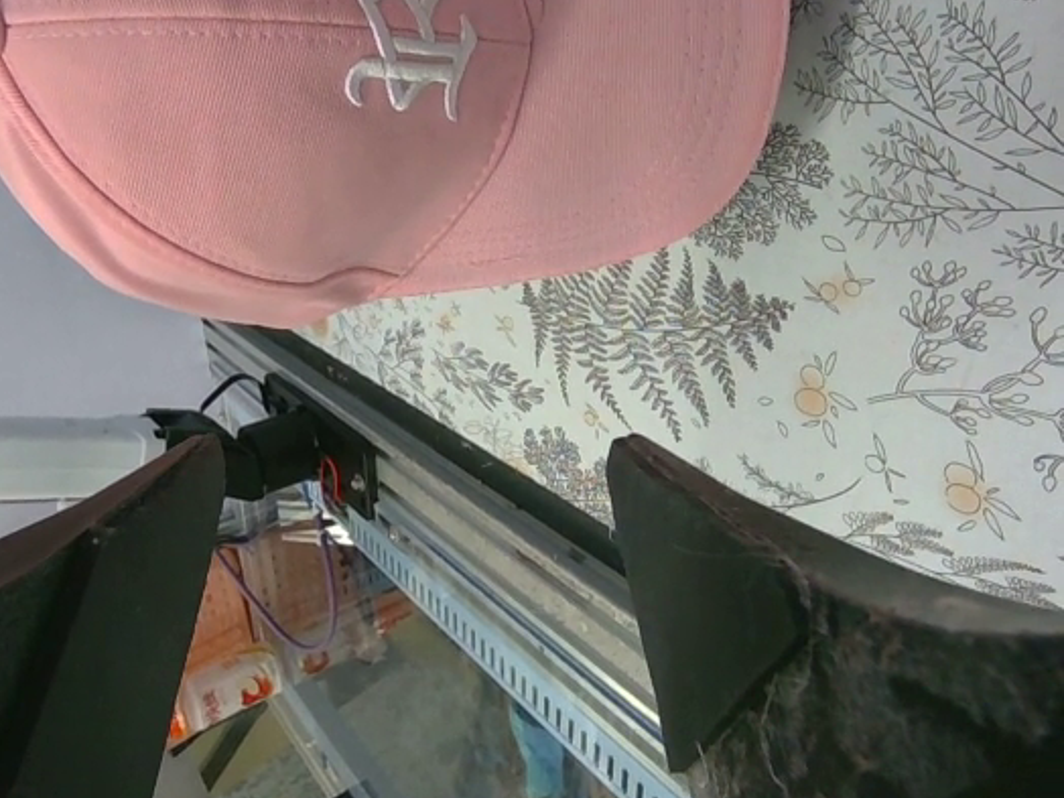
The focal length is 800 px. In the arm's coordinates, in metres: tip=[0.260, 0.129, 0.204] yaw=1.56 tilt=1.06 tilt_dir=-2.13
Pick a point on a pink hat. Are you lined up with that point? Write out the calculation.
Pink hat: at (289, 84)
Where the gripper would land if lowered vertically: (945, 263)
Gap right in the picture ≈ -0.082 m
Gap up in the picture ≈ 0.057 m
Picture right, in the arm's axes = (cos(yaw), sin(yaw)) = (cos(1.56), sin(1.56)) = (0.011, 1.000)
Picture up, in the arm's axes = (-sin(yaw), cos(yaw)) = (-1.000, 0.011)
Move = gap right × picture right + gap up × picture up = -0.082 × (0.011, 1.000) + 0.057 × (-1.000, 0.011) = (-0.058, -0.081) m
Goal = tip + move = (0.260, 0.129) + (-0.058, -0.081) = (0.202, 0.048) m
Distance to move = √((-0.058)² + (-0.081)²) = 0.100 m
Lined up (within 0.02 m)? 0.100 ≥ 0.02, so no
